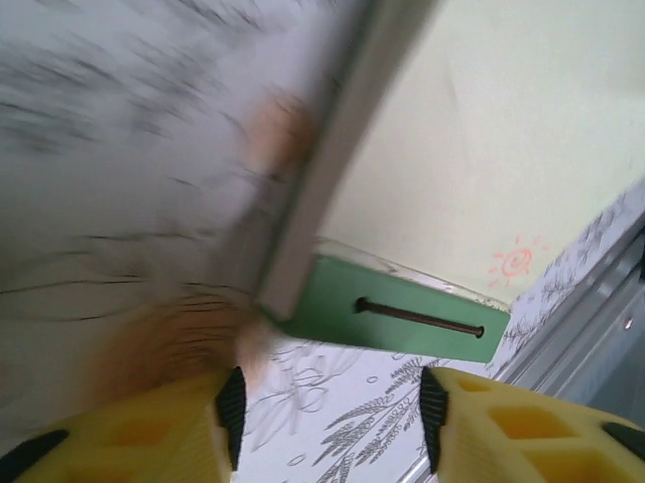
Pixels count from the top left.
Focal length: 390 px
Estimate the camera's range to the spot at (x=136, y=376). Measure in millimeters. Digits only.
84

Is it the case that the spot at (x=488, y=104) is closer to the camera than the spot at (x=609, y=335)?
Yes.

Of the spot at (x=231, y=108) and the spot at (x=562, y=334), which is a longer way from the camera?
spot at (x=562, y=334)

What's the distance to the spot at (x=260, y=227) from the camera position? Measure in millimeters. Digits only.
91

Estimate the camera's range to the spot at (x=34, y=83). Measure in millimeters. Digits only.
61

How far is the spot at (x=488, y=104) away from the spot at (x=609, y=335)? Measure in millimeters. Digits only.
260

